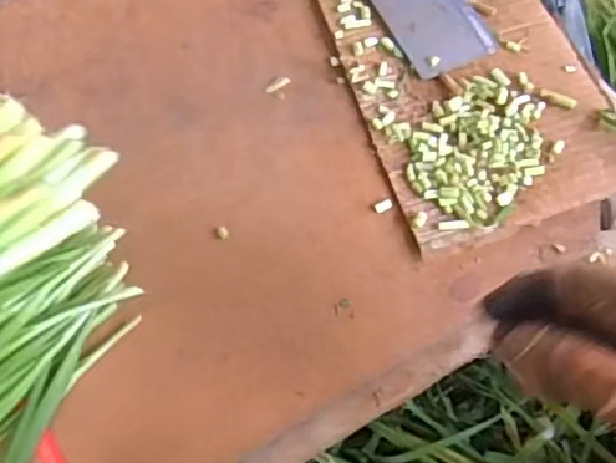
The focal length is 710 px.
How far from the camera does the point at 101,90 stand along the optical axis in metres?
0.57

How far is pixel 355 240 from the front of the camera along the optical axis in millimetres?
486

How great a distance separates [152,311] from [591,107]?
1.114 feet

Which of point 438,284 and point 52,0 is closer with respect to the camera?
point 438,284

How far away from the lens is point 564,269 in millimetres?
281

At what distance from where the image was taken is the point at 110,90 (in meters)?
0.57

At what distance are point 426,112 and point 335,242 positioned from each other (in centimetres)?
12.4

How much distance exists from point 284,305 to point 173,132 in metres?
0.16

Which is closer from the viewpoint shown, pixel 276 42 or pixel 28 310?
pixel 28 310

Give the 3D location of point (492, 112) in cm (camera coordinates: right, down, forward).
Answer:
(13.6, -8.8, 51.1)

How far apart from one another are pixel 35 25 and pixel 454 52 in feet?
1.15

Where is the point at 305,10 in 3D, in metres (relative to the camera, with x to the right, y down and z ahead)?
(-0.002, -0.183, 0.583)

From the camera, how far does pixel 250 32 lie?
1.919ft

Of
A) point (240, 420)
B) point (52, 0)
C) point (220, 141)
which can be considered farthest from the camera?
point (52, 0)

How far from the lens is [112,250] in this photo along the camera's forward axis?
0.49 meters

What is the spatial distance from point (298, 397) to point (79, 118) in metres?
0.27

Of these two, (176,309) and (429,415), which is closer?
(176,309)

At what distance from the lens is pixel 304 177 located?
1.670 feet

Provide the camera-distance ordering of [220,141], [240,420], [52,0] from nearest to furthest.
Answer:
[240,420], [220,141], [52,0]

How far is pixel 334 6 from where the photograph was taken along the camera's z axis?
57.5 cm

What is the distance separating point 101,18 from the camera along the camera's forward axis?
61.0cm

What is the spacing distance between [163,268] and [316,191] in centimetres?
11.6

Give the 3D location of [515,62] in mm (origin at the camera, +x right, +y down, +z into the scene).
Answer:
(159, -129, 529)
